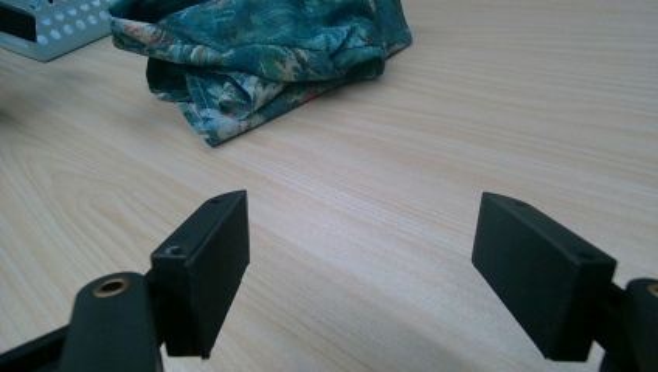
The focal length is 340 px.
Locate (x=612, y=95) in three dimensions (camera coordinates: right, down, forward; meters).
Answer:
(0.169, -0.054, 0.199)

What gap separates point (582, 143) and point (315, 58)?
0.162 metres

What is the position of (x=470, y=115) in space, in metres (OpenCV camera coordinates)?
(0.087, -0.043, 0.205)

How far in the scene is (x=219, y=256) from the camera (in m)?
0.075

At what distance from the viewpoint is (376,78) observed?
252mm

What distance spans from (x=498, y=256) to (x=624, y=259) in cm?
8.4

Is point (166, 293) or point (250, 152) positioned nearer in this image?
point (166, 293)

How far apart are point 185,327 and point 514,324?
110mm

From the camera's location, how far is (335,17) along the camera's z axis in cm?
23.5

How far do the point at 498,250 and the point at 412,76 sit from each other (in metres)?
0.188

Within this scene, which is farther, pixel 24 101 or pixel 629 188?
pixel 24 101

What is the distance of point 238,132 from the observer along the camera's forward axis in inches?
8.77

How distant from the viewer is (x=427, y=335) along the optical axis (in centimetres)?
12.1

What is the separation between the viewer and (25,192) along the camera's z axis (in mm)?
215

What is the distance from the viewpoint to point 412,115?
0.699ft

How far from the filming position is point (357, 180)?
0.589 ft

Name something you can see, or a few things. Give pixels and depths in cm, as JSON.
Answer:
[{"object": "cloth", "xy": [256, 47], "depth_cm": 21.9}]

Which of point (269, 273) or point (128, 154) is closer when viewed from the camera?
point (269, 273)
